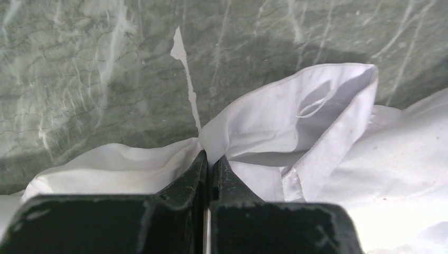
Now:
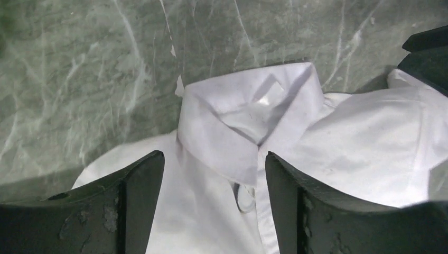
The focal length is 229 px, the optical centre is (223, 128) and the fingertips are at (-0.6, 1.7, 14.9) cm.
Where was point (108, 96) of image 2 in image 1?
[72, 54]
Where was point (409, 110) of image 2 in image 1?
out of view
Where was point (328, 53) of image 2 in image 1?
[395, 6]
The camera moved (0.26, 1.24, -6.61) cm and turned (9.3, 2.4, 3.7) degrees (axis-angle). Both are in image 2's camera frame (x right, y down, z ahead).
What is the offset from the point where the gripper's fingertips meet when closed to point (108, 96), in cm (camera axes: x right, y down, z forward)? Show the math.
Same point in image 1: (72, 54)
Lens distortion: small
Corrected for the turn = (72, 54) rotated by (-9.3, -2.4, -3.7) degrees = (60, 102)
Parallax in x = 60 - 108 = -48 px
Pixels from centre = 60 - 223 = -163 px
Depth = (focal length * move right - pixels from centre * move ahead) / parallax = (229 * 0.26 - (-163) * (-6.61)) / (-48) = (59.54 - 1077.43) / (-48) = -1017.89 / (-48) = 21.2 cm
Right of the camera: about -10.8 cm
Down from the camera: about -3.0 cm
Offset = (right, down, depth) - fingertips = (-10.8, -3.0, 21.2) - (-0.6, 1.7, 14.9) = (-10.2, -4.7, 6.3) cm
Between the fingers? no
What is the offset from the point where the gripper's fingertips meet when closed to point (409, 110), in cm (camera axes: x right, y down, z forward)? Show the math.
Same point in image 1: out of view, so can't triangulate
Estimated depth: about 27.3 cm
Right of the camera: about 22.5 cm
Down from the camera: about -2.1 cm
Offset = (right, down, depth) - fingertips = (22.5, -2.1, 27.3) - (-0.6, 1.7, 14.9) = (23.1, -3.8, 12.4) cm
Between the fingers? no
